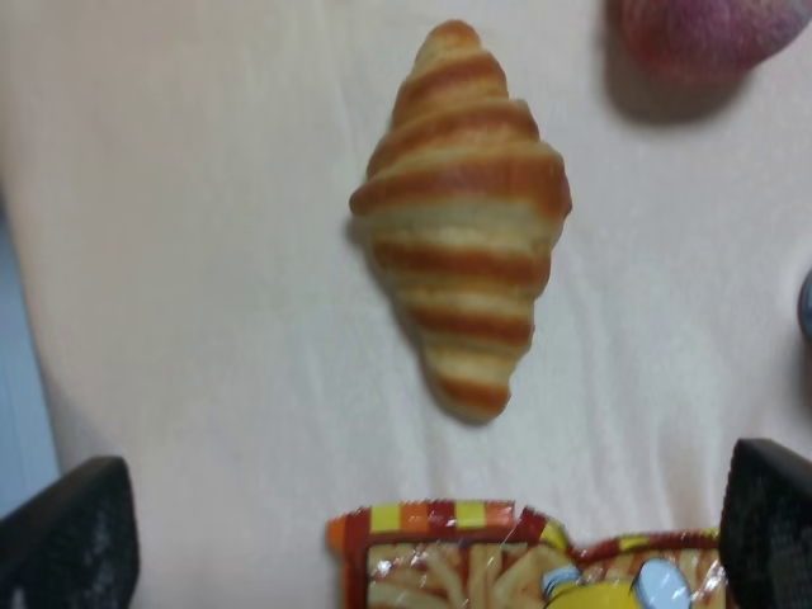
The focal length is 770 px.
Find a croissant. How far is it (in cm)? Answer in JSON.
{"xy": [461, 206], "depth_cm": 27.7}
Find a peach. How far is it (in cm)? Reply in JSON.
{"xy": [687, 41], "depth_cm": 28.2}
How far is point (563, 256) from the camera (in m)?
0.33
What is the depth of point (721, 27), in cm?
27.6
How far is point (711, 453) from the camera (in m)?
0.34
